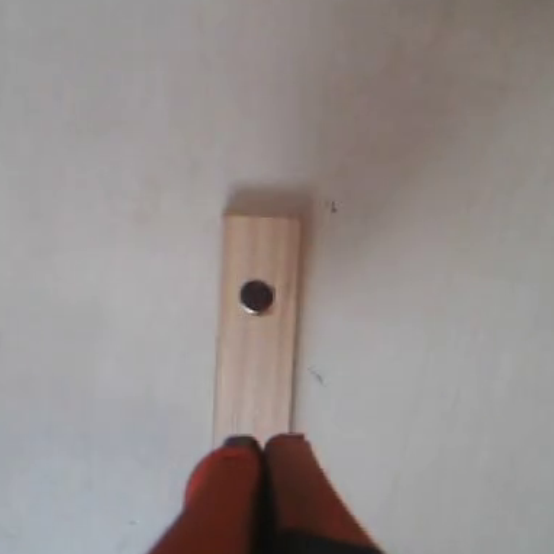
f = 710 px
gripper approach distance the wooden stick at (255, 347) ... 2 inches
